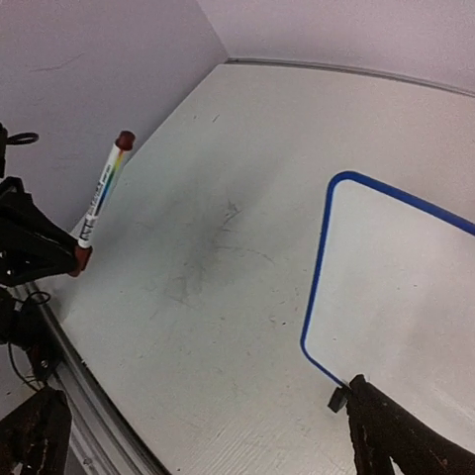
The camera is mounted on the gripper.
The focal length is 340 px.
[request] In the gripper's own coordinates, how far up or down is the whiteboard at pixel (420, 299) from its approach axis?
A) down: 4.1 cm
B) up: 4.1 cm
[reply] A)
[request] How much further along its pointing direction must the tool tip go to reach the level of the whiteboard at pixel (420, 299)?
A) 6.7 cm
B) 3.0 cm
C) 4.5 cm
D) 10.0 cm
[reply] D)
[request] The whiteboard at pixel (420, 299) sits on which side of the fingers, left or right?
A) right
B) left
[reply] A)
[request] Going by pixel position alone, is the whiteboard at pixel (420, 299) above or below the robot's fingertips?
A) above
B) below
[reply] A)
